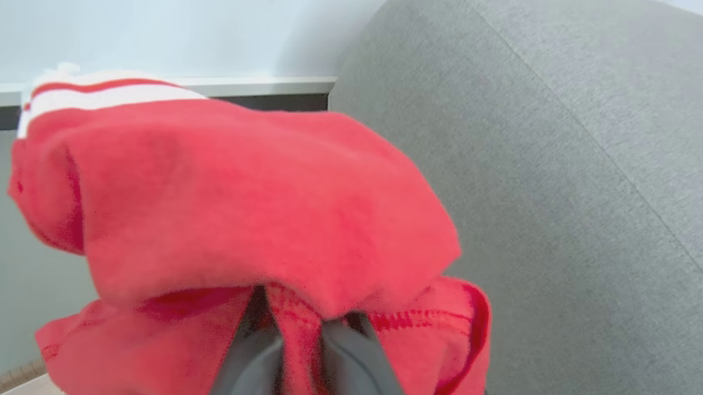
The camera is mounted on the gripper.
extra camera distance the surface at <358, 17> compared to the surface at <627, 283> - 329 millimeters.
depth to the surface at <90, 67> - 483 millimeters.
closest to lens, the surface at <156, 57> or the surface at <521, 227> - The surface at <521, 227>.
